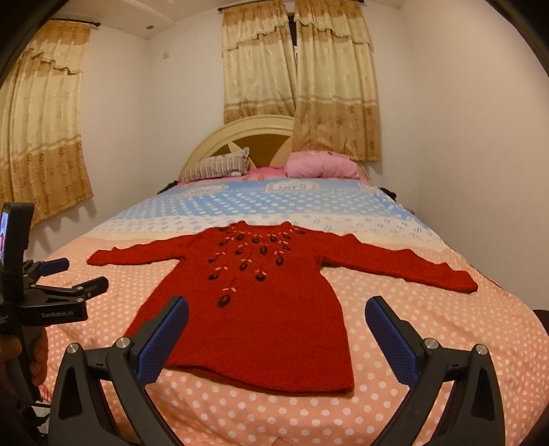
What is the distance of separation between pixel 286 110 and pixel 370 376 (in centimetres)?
211.0

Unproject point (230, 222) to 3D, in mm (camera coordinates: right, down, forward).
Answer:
(-158, -52, 720)

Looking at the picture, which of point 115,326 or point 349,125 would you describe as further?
point 349,125

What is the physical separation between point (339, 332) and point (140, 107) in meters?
2.884

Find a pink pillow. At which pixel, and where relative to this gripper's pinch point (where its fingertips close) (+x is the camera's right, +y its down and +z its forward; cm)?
[321,166], offset (32.5, -54.5, 131.7)

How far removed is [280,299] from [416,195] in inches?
86.77

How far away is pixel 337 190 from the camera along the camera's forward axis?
108.7 centimetres

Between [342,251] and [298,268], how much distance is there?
0.428ft

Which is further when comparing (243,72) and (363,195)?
(243,72)

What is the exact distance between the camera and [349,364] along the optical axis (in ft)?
0.712

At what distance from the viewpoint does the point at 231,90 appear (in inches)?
67.39

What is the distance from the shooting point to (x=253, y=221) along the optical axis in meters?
0.722

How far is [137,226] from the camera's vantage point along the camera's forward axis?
768 mm

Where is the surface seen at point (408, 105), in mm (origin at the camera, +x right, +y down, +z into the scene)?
(1337, -1335, 1510)

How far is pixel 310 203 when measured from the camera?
2.945 feet

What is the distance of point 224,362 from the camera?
232 millimetres

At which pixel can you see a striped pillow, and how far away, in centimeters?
[220,166], 177.0 centimeters

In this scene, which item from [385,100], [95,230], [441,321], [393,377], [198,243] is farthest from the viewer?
[385,100]

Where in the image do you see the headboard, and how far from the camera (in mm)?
(254, 129), 1847 mm

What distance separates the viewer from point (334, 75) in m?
1.489
